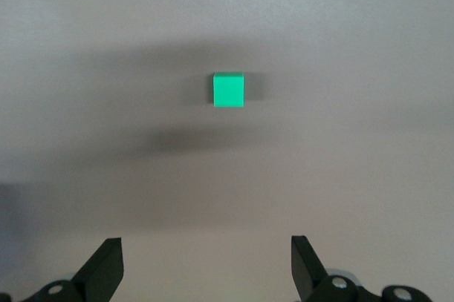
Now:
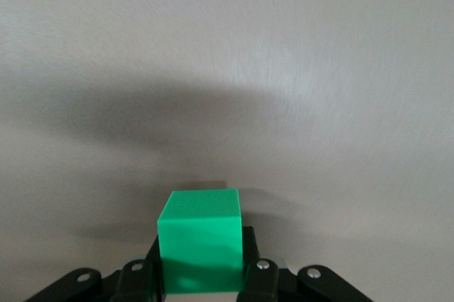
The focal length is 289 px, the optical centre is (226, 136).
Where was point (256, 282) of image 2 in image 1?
on the gripper
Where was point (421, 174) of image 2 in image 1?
[333, 12]
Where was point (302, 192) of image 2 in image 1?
[279, 40]
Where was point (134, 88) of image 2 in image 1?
[190, 18]
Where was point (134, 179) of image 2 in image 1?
[203, 59]
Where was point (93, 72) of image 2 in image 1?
[171, 17]
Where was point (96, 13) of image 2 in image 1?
out of view
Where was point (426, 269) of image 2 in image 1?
[350, 58]
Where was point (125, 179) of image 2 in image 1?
[200, 61]
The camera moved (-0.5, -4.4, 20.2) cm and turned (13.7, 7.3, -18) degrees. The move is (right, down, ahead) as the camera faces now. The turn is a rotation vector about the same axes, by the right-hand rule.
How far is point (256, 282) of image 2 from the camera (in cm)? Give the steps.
Match in image 1: it moves with the camera, so can't triangulate
Estimated depth ≈ 10.2 cm
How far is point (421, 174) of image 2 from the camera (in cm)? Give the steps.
Match in image 1: (333, 12)
Lens distortion: small
With the camera's turn undone = (333, 12) rotated by (-13.7, -7.3, 18) degrees = (308, 119)
Disparity in x = 308 − 421 = -113 px
Pixels from centre = 308 − 226 = 82 px
Depth = (focal length × move right − pixels from centre × move ahead) / disparity = (289 × (-0.5) − 82 × 20.2) / (-113) = (-144.5 − 1656.4) / (-113) = -1800.9 / (-113) = 15.9 cm
